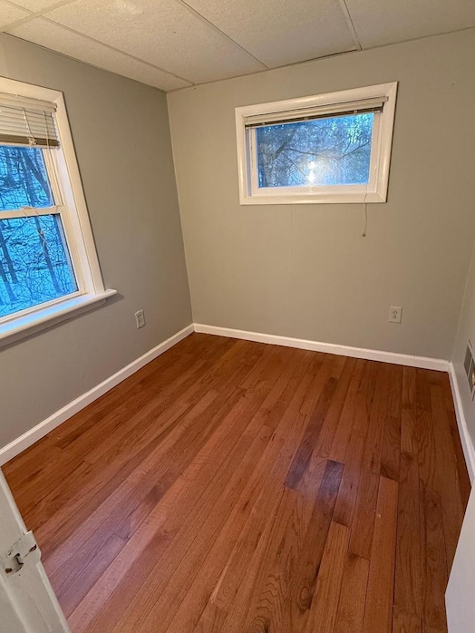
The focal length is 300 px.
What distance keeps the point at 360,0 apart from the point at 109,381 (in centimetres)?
261

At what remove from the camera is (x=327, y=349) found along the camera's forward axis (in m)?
2.53

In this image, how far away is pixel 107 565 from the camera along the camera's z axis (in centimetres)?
129

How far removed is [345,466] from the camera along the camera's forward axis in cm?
157

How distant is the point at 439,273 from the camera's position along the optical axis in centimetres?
193

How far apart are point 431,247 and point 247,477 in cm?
179

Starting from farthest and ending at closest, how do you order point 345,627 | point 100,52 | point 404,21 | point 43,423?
point 43,423, point 100,52, point 404,21, point 345,627

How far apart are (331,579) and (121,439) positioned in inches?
50.1

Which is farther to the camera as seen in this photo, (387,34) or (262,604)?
(387,34)

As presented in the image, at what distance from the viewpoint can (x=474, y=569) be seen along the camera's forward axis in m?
0.78

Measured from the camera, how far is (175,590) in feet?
3.87

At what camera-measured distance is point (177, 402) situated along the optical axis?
2.15 m

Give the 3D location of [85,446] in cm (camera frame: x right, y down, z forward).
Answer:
(-86, 73, 186)

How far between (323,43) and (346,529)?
245cm

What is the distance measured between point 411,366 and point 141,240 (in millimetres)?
2289

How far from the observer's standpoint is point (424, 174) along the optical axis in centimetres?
176

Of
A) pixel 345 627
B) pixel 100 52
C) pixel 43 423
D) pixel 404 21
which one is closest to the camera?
pixel 345 627

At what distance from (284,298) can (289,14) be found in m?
1.79

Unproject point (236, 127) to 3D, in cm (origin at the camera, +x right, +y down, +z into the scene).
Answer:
(0, -143, 218)

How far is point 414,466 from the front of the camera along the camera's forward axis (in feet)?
4.98

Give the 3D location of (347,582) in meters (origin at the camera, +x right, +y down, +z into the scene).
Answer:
(0.40, 0.95, 1.14)

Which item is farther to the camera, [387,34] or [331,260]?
[331,260]

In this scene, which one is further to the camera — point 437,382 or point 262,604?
point 437,382
